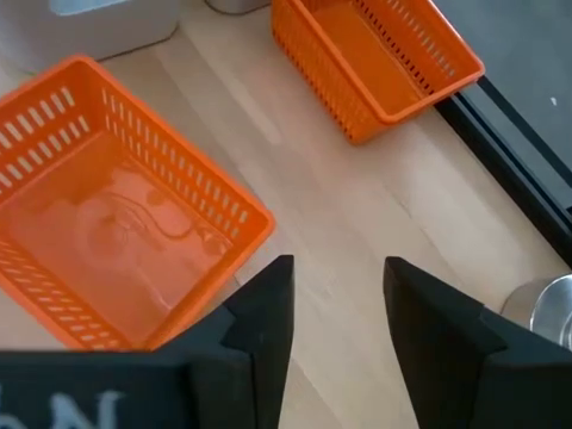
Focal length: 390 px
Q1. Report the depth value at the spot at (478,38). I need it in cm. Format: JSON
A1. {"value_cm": 168.8}

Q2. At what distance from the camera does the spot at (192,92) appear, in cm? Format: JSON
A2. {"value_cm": 30.8}

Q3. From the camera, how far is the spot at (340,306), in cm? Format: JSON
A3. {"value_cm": 27.0}

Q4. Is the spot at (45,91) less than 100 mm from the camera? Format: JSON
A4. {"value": false}

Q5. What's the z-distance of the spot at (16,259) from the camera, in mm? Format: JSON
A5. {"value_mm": 220}

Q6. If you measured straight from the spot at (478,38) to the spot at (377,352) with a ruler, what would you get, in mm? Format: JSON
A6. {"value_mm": 1864}

